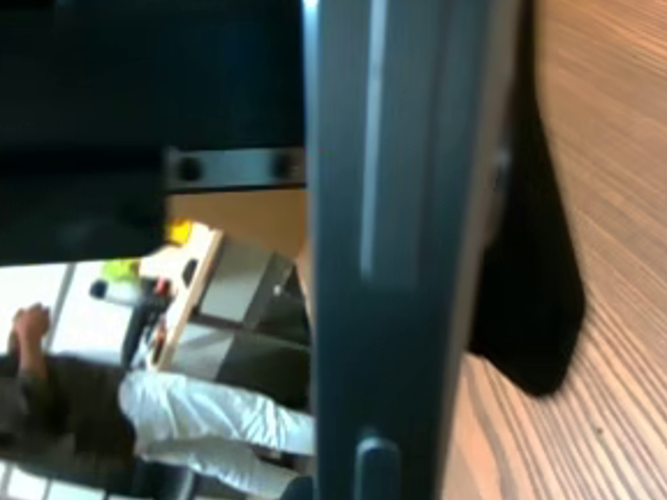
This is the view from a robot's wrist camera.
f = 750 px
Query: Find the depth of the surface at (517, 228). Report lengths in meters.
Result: About 0.093 meters.
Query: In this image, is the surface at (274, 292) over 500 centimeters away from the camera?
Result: No
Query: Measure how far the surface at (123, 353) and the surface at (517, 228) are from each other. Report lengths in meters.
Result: They're about 2.519 meters apart.
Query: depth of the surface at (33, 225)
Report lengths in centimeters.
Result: Approximately 14.0 centimeters.
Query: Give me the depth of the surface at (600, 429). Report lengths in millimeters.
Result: Around 387 millimeters.
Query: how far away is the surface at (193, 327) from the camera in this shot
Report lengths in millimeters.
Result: The surface at (193, 327) sits about 2395 millimeters away.
